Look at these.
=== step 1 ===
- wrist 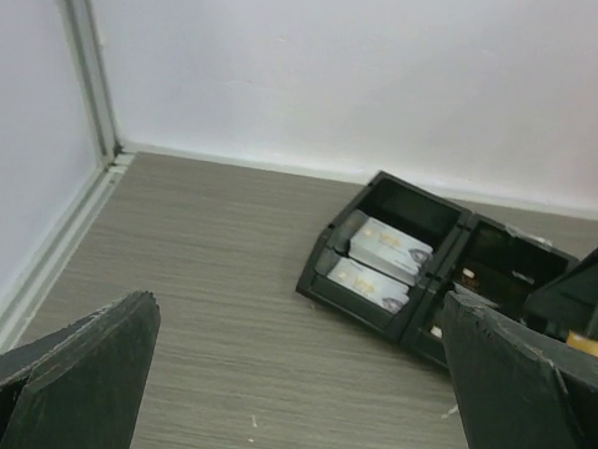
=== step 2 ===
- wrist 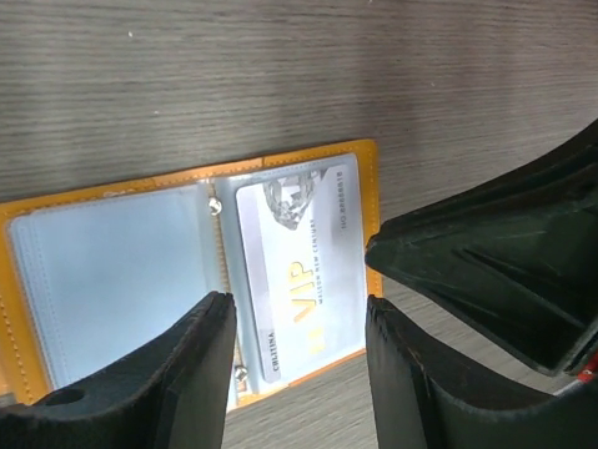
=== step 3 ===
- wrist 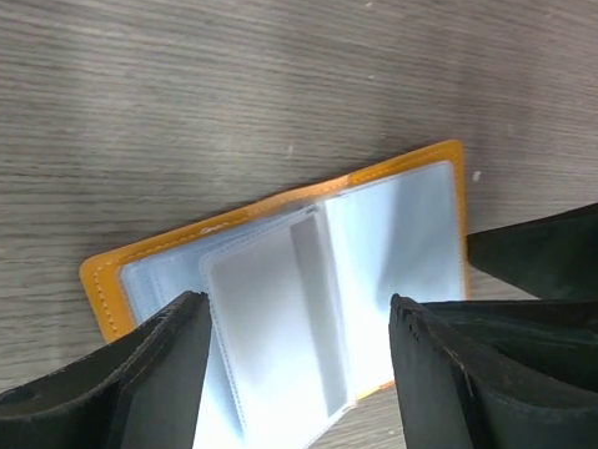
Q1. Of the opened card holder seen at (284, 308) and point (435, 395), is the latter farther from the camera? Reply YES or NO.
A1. NO

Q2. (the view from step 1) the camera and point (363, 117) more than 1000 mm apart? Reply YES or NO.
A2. NO

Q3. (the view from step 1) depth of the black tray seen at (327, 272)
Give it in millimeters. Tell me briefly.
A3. Estimated at 551 mm.

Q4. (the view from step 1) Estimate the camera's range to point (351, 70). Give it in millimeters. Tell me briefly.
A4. 624 mm, roughly.

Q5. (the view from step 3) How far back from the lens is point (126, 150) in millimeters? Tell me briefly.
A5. It's roughly 154 mm from the lens.

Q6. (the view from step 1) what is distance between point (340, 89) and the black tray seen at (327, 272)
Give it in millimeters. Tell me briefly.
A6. ~248 mm

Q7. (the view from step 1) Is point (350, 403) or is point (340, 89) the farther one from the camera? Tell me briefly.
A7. Point (340, 89) is more distant.

